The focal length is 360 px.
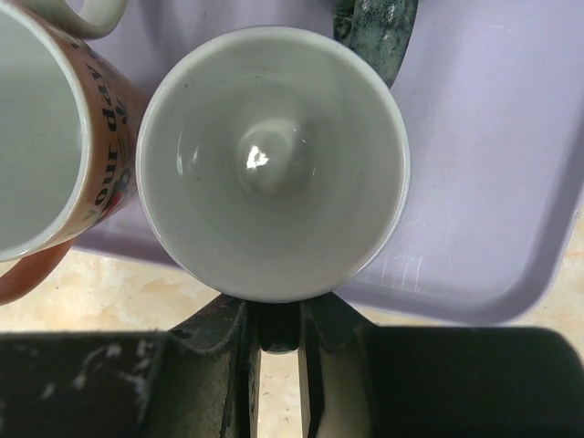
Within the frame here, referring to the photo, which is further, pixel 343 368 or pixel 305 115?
pixel 305 115

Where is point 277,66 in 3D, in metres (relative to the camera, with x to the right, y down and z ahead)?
(-0.004, -0.043, 0.097)

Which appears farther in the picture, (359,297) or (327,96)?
(359,297)

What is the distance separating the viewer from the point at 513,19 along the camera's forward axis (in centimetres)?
16.3

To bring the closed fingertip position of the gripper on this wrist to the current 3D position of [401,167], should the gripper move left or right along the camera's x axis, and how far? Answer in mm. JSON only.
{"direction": "right", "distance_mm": 33}

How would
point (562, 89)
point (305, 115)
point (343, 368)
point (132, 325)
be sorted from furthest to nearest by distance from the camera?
point (132, 325), point (562, 89), point (305, 115), point (343, 368)

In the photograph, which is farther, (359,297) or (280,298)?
(359,297)

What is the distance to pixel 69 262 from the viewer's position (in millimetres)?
191

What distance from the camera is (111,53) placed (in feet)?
0.558

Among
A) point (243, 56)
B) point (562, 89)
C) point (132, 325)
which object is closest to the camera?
point (243, 56)

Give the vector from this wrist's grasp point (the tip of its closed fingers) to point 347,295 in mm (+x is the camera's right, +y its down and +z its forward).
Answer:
(32, 17, 35)

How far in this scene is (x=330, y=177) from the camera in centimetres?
11.9

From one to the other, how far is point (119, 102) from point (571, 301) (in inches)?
9.00

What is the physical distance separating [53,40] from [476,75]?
168 mm

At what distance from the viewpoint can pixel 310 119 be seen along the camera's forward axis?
0.382 ft

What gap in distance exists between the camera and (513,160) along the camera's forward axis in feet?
0.567

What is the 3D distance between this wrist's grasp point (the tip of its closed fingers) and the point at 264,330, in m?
0.040

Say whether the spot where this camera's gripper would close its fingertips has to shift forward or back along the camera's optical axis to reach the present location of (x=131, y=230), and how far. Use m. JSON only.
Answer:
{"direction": "forward", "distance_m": 0.035}

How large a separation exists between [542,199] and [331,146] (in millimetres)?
126

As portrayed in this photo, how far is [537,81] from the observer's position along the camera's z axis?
6.56 inches

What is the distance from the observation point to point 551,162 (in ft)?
0.566

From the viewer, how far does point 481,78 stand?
0.549 feet

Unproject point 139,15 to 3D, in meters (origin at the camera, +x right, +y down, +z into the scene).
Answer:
(-0.072, -0.097, 0.167)

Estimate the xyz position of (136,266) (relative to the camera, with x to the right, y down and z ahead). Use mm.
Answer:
(-83, 24, 191)

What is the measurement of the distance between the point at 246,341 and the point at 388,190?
0.054 m

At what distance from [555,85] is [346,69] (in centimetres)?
13.6

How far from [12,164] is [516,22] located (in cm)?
22.2
